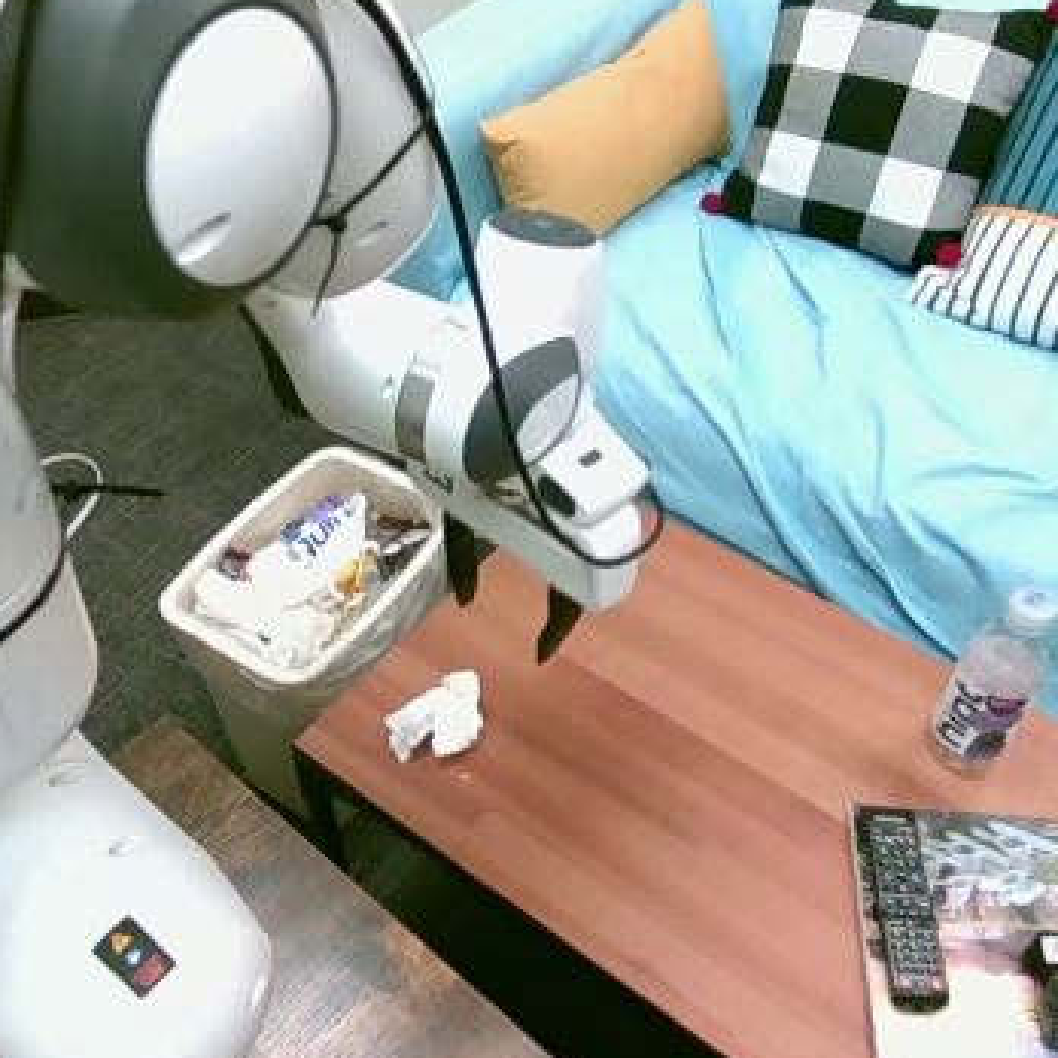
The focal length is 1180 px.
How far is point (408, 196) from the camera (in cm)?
48.5
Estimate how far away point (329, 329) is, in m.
0.703
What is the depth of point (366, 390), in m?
0.697
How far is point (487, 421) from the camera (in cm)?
67.2
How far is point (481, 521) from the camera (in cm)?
88.5
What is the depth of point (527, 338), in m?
0.696
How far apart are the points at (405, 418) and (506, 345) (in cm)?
7.2
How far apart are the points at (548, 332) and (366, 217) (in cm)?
25.1
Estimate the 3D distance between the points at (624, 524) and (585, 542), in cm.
3.5
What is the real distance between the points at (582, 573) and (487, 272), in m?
0.226
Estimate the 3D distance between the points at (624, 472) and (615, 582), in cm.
7.9
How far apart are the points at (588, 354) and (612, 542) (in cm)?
13.0
